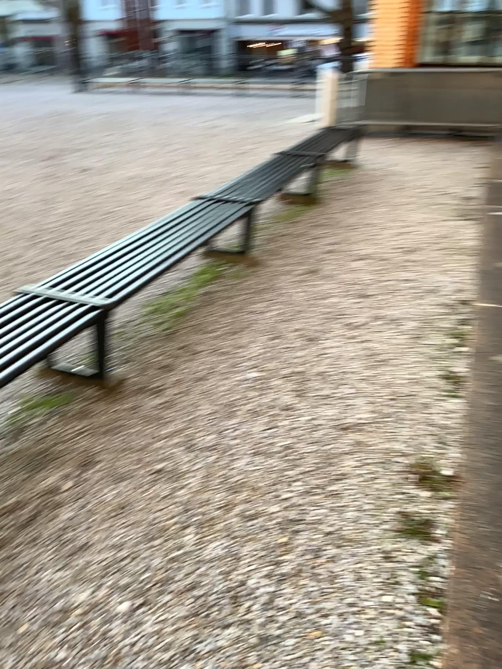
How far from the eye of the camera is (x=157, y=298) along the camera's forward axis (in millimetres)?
3857

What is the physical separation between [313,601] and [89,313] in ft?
5.16

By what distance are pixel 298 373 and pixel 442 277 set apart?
177 cm

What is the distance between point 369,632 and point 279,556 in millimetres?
366

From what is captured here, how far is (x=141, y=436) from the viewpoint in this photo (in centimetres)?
247

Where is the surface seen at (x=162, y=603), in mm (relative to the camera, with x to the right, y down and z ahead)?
(-275, 865, 1733)

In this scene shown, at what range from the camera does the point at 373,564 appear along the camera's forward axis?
6.12 feet

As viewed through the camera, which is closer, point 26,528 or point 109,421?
point 26,528

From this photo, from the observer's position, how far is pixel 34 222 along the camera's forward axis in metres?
4.97

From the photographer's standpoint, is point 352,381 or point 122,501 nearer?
point 122,501

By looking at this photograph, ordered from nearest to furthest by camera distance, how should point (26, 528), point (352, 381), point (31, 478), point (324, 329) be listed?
point (26, 528) → point (31, 478) → point (352, 381) → point (324, 329)

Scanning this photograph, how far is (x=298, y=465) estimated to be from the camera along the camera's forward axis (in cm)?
231

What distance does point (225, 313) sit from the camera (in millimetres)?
3600

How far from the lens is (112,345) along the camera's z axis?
319 cm

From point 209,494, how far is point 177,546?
27cm

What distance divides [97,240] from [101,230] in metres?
0.19

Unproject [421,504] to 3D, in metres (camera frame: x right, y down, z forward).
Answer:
(0.65, 0.67, 2.11)

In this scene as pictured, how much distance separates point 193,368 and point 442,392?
4.24 ft

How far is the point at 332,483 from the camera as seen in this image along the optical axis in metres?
2.21

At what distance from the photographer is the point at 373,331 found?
11.0ft

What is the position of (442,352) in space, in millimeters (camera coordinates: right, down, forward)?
(1085, 145, 3131)

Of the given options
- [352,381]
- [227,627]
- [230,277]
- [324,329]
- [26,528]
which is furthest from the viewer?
[230,277]

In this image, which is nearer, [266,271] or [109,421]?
[109,421]
